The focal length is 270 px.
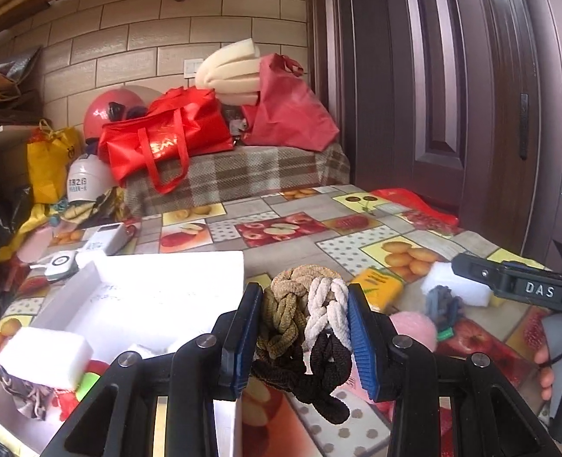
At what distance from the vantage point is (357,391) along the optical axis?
7.33 inches

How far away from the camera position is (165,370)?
2.74 inches

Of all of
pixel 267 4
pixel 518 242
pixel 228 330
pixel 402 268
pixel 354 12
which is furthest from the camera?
pixel 267 4

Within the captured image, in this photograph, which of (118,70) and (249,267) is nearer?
(249,267)

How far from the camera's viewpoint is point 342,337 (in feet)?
0.306

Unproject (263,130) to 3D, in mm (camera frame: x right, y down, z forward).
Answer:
(-58, -308, 806)

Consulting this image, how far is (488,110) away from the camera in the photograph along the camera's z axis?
1.663 ft

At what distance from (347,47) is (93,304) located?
1.027 metres

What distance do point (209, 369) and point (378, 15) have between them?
1.136 m

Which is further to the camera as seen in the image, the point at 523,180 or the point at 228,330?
the point at 523,180

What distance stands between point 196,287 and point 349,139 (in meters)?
0.778

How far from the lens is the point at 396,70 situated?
0.811m

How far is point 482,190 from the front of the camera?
0.594 metres

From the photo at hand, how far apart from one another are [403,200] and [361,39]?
0.598 metres

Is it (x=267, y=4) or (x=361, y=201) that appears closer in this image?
(x=361, y=201)

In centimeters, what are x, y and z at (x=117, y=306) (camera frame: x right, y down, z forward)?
(-21.9, 10.2, 29.8)

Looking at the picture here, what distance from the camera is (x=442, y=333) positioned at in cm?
19.9

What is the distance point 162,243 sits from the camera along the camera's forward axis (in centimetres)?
48.7

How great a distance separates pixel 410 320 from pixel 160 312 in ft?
0.900

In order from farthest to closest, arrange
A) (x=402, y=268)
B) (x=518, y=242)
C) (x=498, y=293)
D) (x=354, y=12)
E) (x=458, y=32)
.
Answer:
(x=354, y=12)
(x=458, y=32)
(x=518, y=242)
(x=402, y=268)
(x=498, y=293)

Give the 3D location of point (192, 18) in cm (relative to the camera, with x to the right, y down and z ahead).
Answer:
(-39.7, -88.3, 83.4)

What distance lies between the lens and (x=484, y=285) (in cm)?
23.1

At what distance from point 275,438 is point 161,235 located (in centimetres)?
46.0
